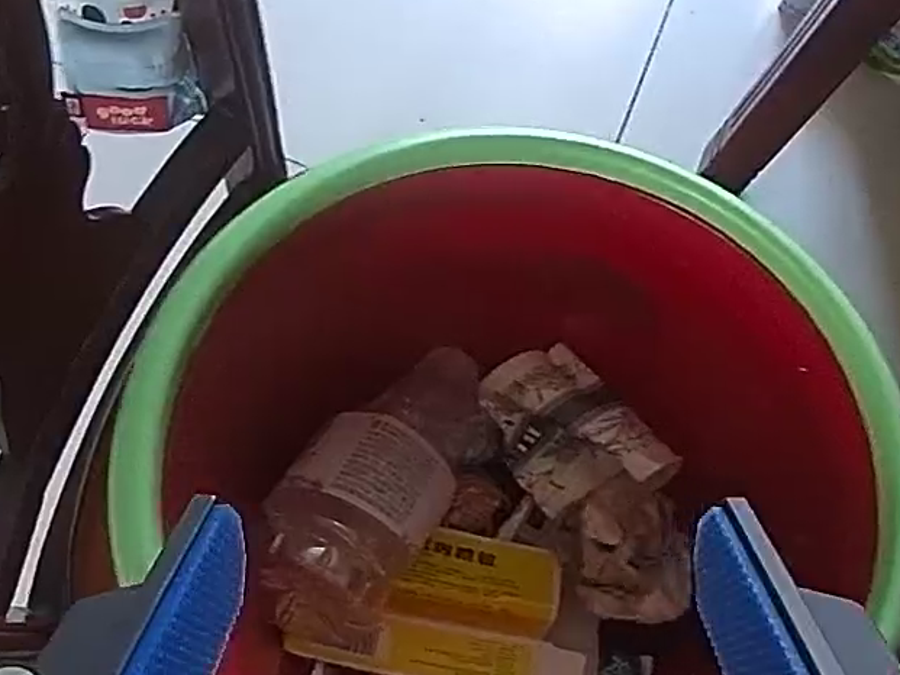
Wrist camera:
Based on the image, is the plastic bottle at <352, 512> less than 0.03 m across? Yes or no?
no
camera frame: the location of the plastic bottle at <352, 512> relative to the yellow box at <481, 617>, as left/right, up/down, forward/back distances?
left 0.050 m, up 0.061 m and back 0.049 m
